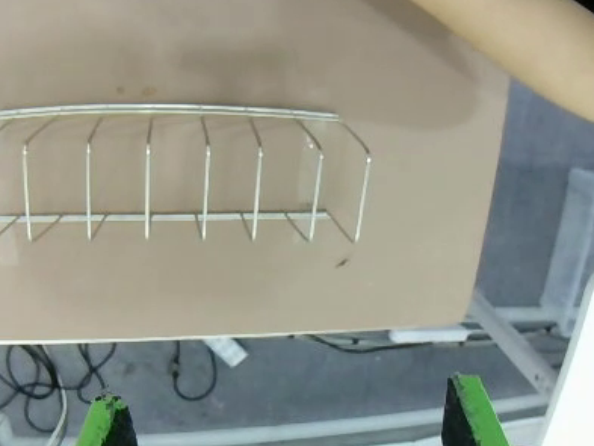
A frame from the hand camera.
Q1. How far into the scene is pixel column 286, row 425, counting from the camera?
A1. That's 1.65 metres.

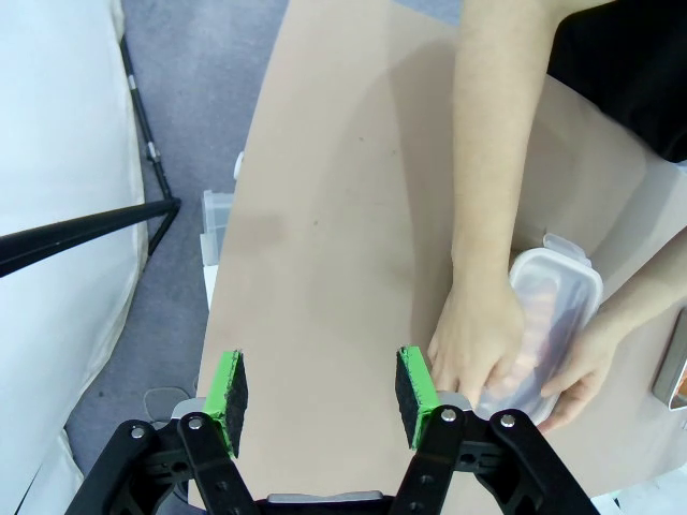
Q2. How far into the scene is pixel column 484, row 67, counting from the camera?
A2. That's 0.24 metres.

